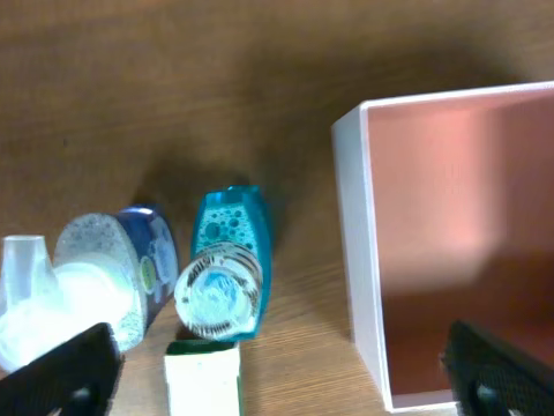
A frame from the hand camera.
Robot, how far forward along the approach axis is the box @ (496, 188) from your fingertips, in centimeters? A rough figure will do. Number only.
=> 22
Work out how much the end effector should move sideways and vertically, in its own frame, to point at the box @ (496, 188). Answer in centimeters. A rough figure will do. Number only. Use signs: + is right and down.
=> 18, 5
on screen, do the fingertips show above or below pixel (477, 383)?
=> above
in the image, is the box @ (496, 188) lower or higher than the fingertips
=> higher
